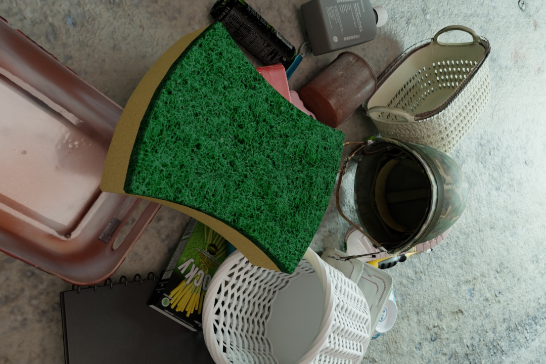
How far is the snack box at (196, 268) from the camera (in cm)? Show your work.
Opposite edges: (216, 232), (172, 319)
Physical size across the view ≈ 14.0 cm
Size in pixels = sqrt((216 - 172)^2 + (319 - 232)^2) = 97 px
Focal length ≈ 460 px
Depth = focal length * physical size / size in pixels = 460 * 14.0 / 97 = 66.4 cm
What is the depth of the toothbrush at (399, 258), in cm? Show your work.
Opposite edges: (368, 263), (432, 249)
Physical size across the view ≈ 13.5 cm
Size in pixels = sqrt((432 - 368)^2 + (263 - 249)^2) = 66 px
Depth = focal length * physical size / size in pixels = 460 * 13.5 / 66 = 94.1 cm
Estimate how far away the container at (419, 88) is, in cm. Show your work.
Opposite edges: (470, 28), (395, 138)
Physical size across the view ≈ 24.6 cm
Size in pixels = sqrt((470 - 395)^2 + (138 - 28)^2) = 133 px
Depth = focal length * physical size / size in pixels = 460 * 24.6 / 133 = 85.1 cm
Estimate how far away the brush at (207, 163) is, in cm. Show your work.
Opposite edges: (129, 98), (331, 197)
Physical size across the view ≈ 25.8 cm
Size in pixels = sqrt((331 - 129)^2 + (197 - 98)^2) = 225 px
Depth = focal length * physical size / size in pixels = 460 * 25.8 / 225 = 52.7 cm
